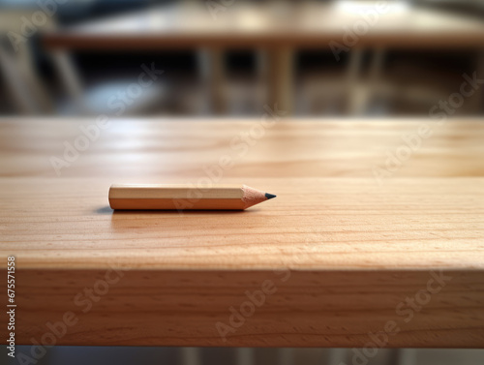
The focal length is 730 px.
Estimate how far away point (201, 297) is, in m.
0.221
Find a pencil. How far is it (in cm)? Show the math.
Pixel: (185, 197)
Opposite edges: (109, 197), (272, 197)
Size in pixels = 272 - 109 = 163 px
True size ≈ 5.2 cm
Depth = focal length × true size / size in pixels = 730 × 5.2 / 163 = 23.3 cm
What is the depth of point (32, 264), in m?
0.219
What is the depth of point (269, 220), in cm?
23.4
